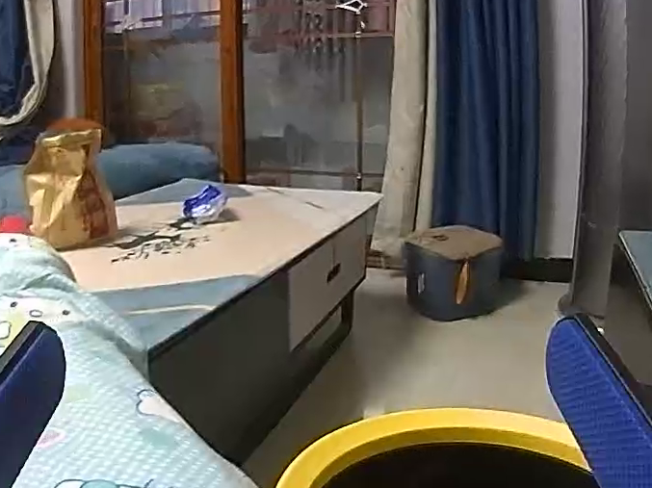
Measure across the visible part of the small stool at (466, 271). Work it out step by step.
True size ≈ 32.4 cm
Edges: (405, 277), (503, 268)
Apparent size = √((503 - 405)² + (277 - 268)²) = 98 px
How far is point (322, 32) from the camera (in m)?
2.563
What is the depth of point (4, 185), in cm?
188.7
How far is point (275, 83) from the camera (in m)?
2.682
